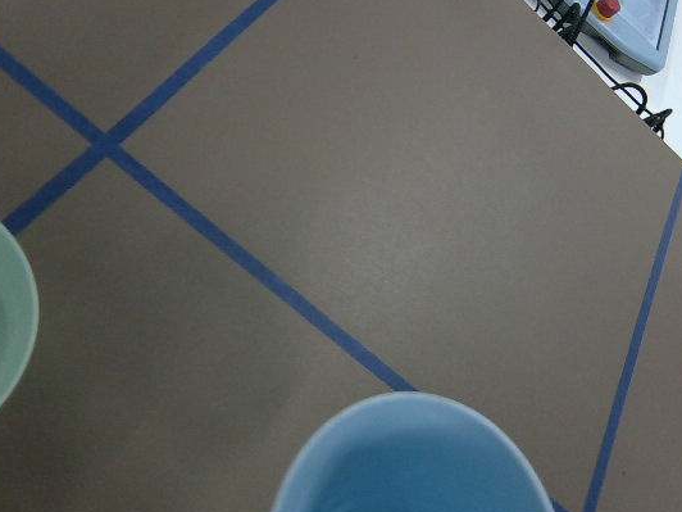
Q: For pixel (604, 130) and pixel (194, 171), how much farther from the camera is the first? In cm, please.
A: My estimate is 20.1 centimeters.
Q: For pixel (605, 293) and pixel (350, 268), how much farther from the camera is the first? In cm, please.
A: My estimate is 10.1 centimeters.
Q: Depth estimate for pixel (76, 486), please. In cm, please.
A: 27.8 centimeters.
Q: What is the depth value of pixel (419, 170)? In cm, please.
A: It's roughly 43.5 centimeters from the lens.
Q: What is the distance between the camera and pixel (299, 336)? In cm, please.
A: Close to 35.2 centimeters.
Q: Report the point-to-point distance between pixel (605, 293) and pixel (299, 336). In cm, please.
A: Approximately 27.6 centimeters.
